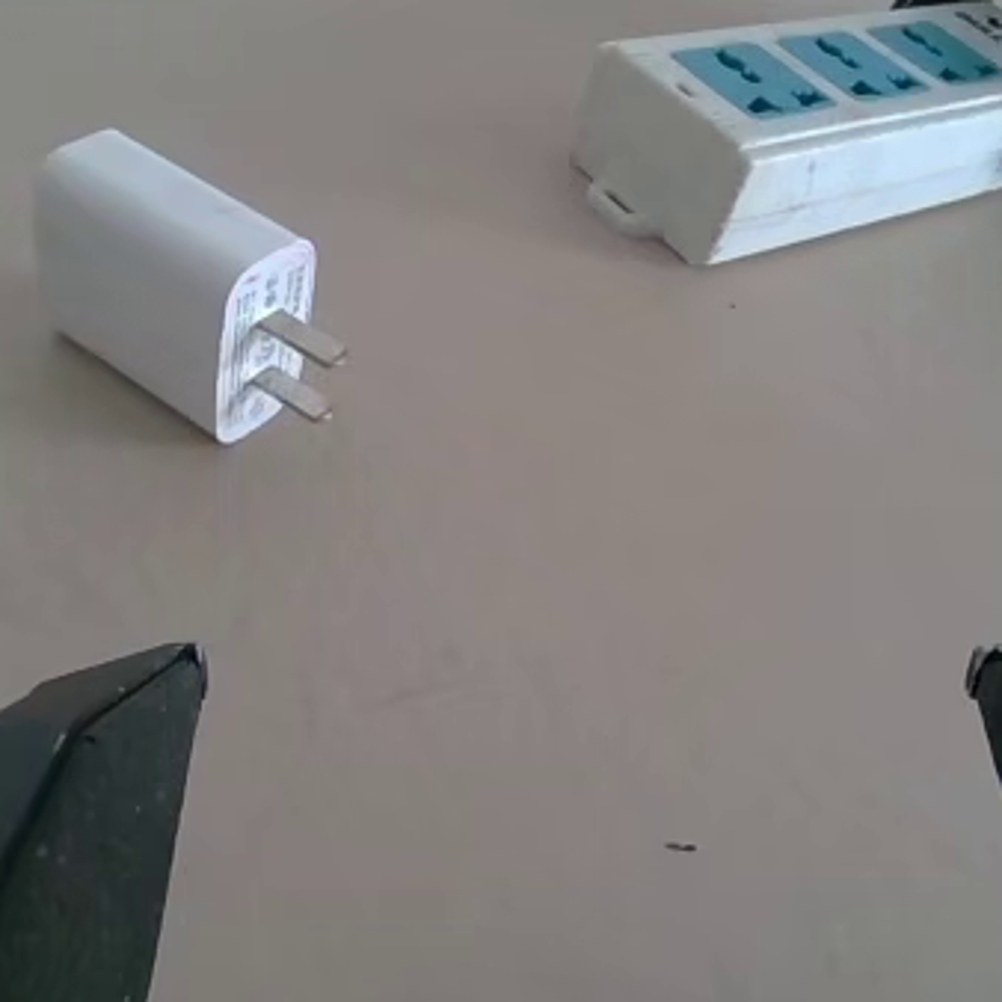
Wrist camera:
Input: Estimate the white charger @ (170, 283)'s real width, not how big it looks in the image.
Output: Roughly 5.4 centimeters.
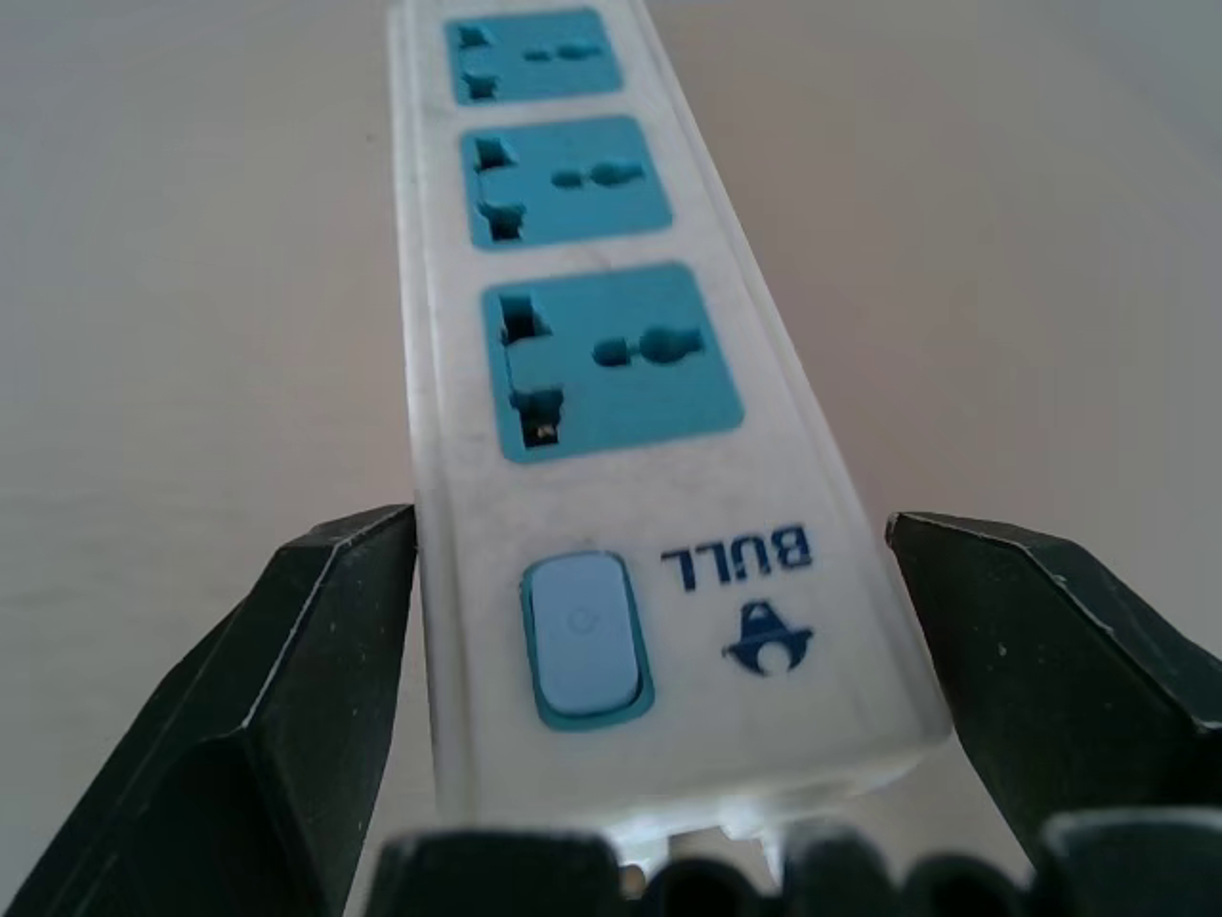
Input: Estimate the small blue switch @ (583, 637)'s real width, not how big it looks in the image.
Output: Roughly 1.3 centimeters.
